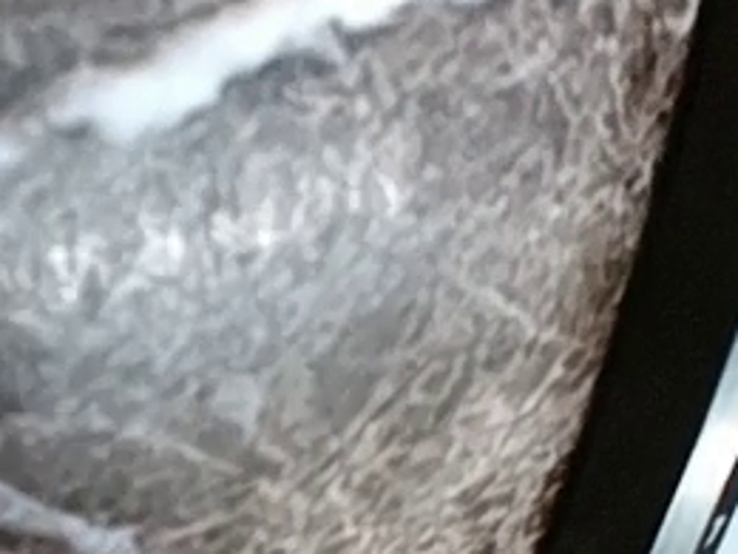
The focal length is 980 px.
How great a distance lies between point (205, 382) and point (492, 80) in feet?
0.113

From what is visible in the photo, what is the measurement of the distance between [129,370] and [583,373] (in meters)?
0.056

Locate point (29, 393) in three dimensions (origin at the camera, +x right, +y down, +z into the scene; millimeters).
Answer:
(-24, 8, 66)

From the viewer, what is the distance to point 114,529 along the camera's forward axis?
75 mm

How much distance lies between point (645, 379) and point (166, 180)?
0.207 ft

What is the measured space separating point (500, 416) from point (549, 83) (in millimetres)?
35

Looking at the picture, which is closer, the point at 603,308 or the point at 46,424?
the point at 46,424

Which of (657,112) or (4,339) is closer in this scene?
(4,339)

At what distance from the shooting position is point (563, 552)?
0.115m

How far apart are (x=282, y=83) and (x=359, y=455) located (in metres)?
0.037

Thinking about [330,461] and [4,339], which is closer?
[4,339]

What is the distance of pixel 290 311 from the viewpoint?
77mm

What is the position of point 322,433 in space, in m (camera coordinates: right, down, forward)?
(-0.004, 0.014, 0.085)

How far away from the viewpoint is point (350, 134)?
7.4 cm

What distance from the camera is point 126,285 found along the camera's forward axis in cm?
6.7

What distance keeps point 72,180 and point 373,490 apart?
0.150ft

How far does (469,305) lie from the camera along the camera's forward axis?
9.0 cm

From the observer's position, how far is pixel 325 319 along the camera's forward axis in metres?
0.080

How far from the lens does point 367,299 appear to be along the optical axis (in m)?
0.082

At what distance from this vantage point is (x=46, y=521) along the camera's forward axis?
7.1cm

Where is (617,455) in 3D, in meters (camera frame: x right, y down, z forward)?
(0.029, 0.020, 0.110)
